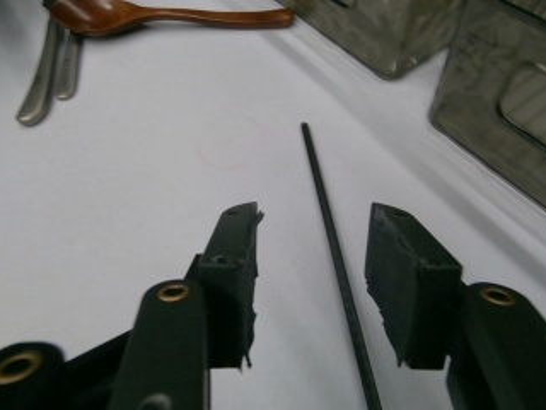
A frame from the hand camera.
Operator: Give the 3D distance separating the thin black chopstick @ (338, 262) and the point at (220, 299). Answer in millimetres. Return JSON.
Robot: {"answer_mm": 104}
Operator: Give the 3D distance separating the point at (23, 392) and the point at (2, 282). Answer in millimetres. Return JSON.
Robot: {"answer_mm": 174}
Operator: Give the 3D distance separating the point at (96, 258) and the point at (33, 84). Answer in millimetres. Return JSON.
Robot: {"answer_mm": 154}
